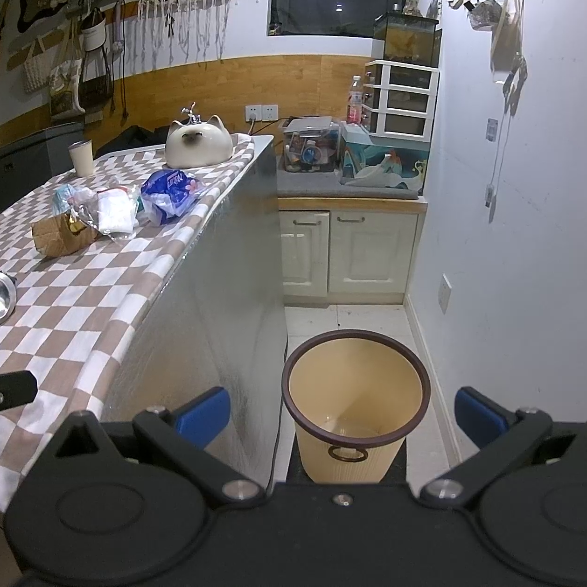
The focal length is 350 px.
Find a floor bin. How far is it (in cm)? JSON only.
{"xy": [355, 403], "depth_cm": 75.7}
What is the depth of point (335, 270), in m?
1.452
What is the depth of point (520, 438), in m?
0.070
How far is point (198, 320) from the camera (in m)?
0.434
